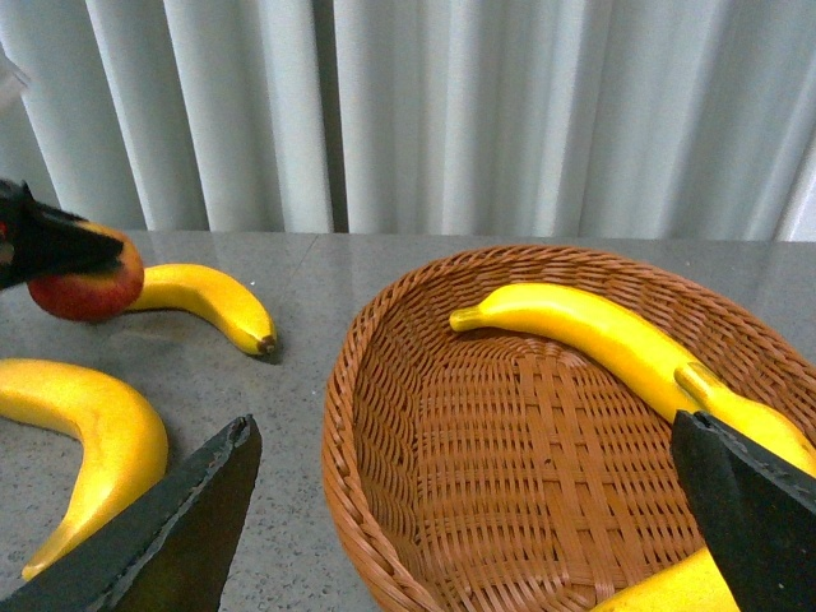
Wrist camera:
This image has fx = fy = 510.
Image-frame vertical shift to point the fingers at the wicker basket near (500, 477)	down
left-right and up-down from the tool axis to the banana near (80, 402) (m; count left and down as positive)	0.201, 0.124
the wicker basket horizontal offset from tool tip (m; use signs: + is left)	-0.042
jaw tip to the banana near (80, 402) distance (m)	0.281
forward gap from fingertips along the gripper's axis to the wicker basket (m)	0.120
